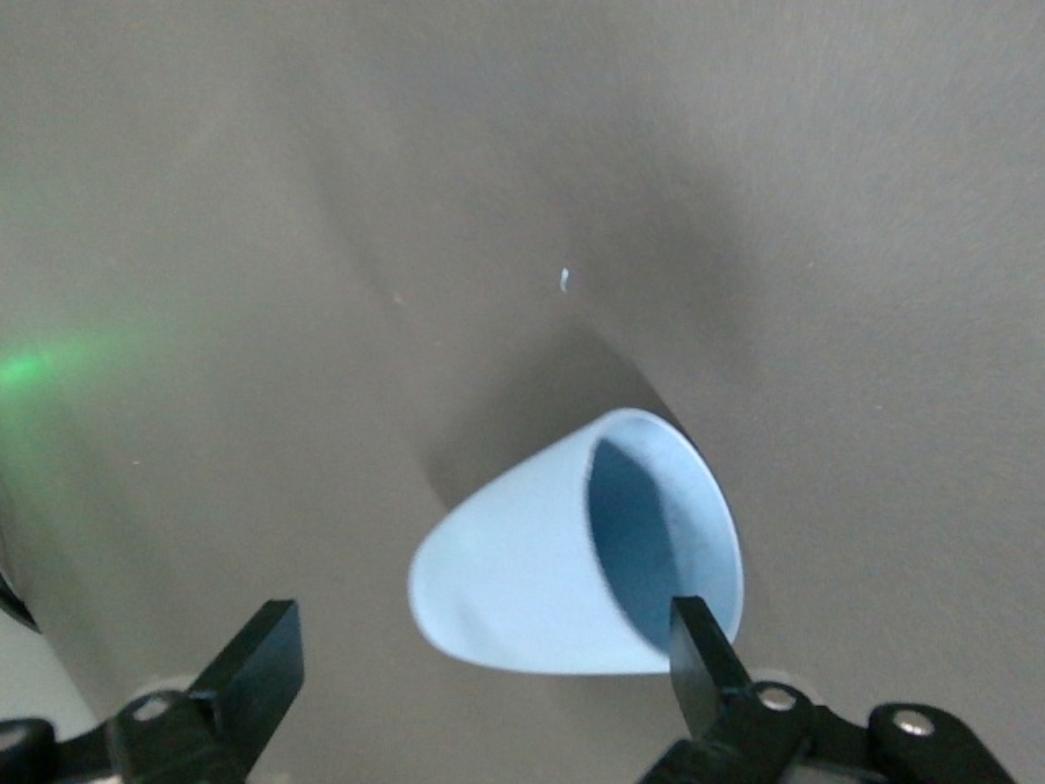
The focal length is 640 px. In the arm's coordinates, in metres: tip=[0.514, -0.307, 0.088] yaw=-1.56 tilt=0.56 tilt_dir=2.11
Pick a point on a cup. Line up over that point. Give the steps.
Cup: pixel (552, 572)
Going straight down, the gripper lands at: (535, 582)
Gap right in the image ≈ 0.006 m
Gap up in the image ≈ 0.006 m
Image right, in the arm's axes = (cos(yaw), sin(yaw)) = (cos(-1.56), sin(-1.56)) = (0.011, -1.000)
Image up, in the arm's axes = (-sin(yaw), cos(yaw)) = (1.000, 0.011)
Move = gap right × image right + gap up × image up = 0.006 × (0.011, -1.000) + 0.006 × (1.000, 0.011) = (0.006, -0.006) m
Goal = tip + move = (0.514, -0.307) + (0.006, -0.006) = (0.520, -0.313) m
Length of the move = √(0.006² + (-0.006)²) = 0.008 m
Already lined up (within 0.02 m)? 0.008 < 0.02, so yes
